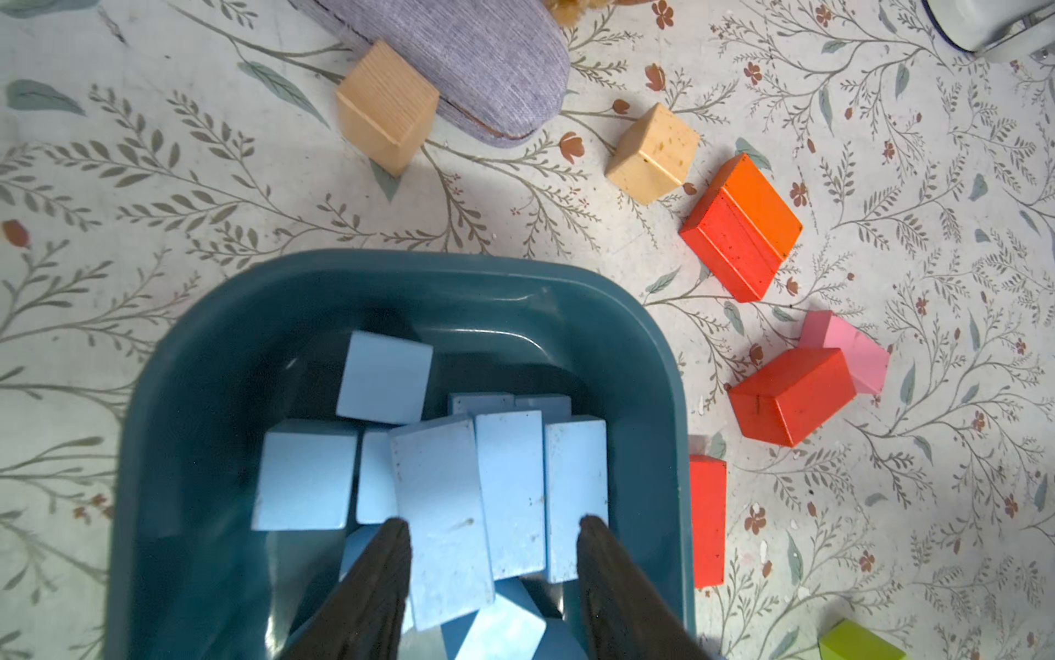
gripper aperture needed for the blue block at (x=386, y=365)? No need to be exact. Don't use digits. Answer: Three centimetres.
